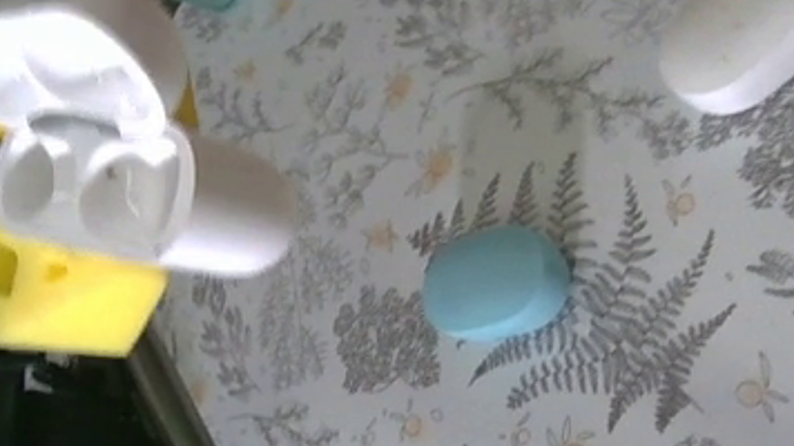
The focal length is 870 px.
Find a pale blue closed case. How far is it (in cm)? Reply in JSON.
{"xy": [498, 282], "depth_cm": 33.1}
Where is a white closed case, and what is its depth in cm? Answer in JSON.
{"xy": [750, 23], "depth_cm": 28.1}
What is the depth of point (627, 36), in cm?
34.7
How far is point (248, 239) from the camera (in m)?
0.136
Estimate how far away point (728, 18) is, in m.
0.287
